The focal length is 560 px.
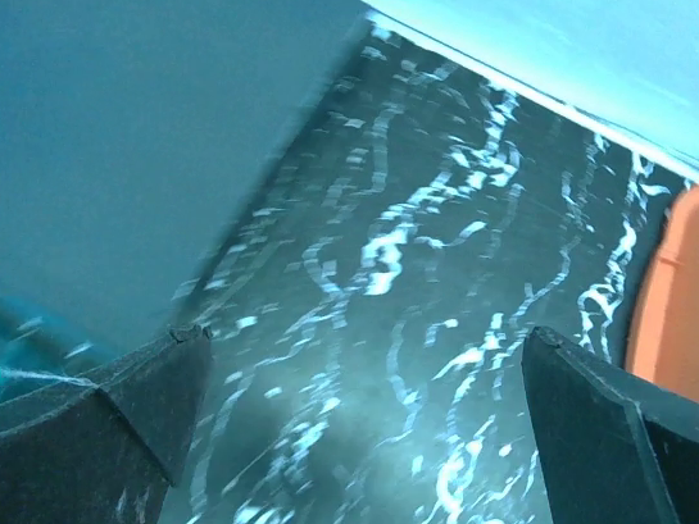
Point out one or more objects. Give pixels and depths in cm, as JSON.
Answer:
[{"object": "table", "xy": [361, 335], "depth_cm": 37.3}]

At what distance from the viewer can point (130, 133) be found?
0.355m

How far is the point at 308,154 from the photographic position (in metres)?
0.409

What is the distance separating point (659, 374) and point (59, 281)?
38.8cm

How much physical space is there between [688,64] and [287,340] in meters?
0.337

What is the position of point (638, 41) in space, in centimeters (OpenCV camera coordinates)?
(20.4, -15.6, 37.8)

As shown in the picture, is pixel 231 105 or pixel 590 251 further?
pixel 590 251

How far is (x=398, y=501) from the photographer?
1.128 ft

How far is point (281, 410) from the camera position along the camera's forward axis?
1.165 ft

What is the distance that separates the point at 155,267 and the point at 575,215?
29.6cm

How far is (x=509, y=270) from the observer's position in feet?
1.287

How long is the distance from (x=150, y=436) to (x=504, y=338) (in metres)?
0.303

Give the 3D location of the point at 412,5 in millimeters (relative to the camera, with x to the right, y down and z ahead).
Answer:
(51, -206, 446)

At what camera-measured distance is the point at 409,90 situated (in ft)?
1.412

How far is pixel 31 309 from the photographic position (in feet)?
1.056

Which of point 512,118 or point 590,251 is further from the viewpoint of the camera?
point 512,118

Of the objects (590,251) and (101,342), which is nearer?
(101,342)

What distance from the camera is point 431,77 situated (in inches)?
17.13
